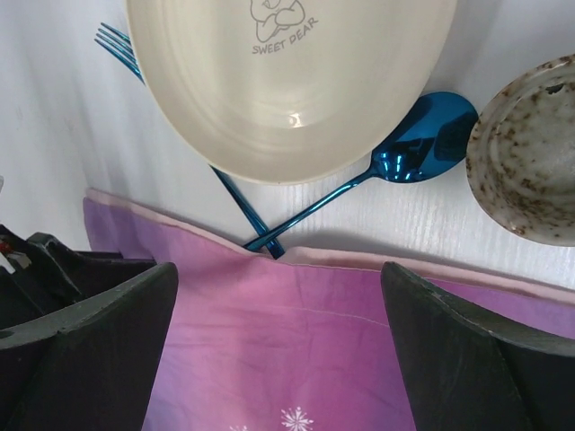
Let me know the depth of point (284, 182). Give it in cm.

22.4cm.

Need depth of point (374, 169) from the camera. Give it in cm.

20.6cm.

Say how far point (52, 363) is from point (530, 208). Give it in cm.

18.8cm.

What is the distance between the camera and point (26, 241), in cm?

25.4cm.

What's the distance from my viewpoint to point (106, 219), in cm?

36.8cm.

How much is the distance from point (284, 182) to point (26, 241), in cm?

19.5cm.

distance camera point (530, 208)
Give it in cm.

16.2cm.

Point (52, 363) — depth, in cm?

6.8cm.

